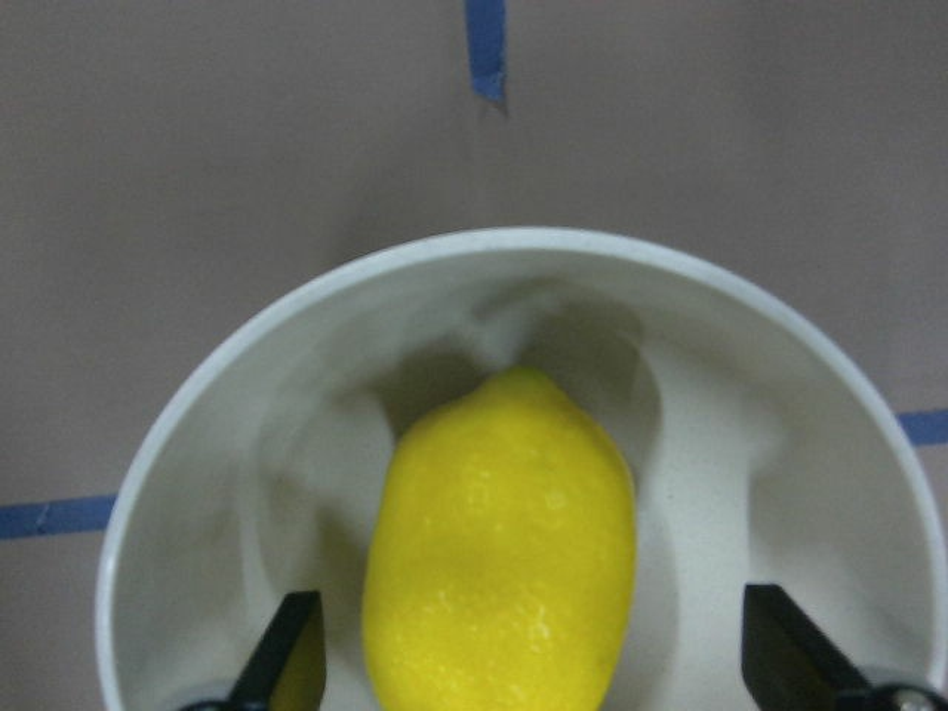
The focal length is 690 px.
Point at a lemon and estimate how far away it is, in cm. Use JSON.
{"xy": [504, 556], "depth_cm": 13.1}
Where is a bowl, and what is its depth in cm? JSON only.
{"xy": [194, 445], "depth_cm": 12.6}
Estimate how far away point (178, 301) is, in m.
0.182
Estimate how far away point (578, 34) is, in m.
0.169
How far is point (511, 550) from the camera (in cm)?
13.1
